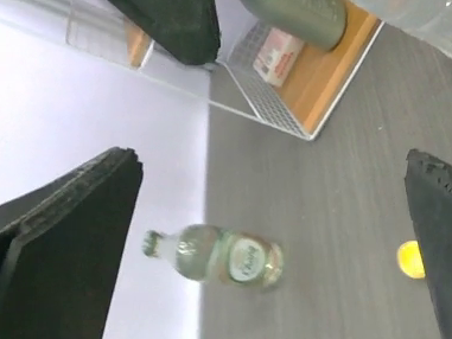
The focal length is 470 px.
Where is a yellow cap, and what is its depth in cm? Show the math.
Location: (408, 253)
Edges: (405, 243), (413, 277)
Size in pixels = √((413 - 405)² + (277 - 243)²) = 35 px
True size ≈ 2.9 cm
Distance from the camera = focal length × true size / size in pixels = 470 × 2.9 / 35 = 38.9 cm
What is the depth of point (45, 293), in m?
0.091
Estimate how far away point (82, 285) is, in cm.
10.7
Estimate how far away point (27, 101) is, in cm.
77.0
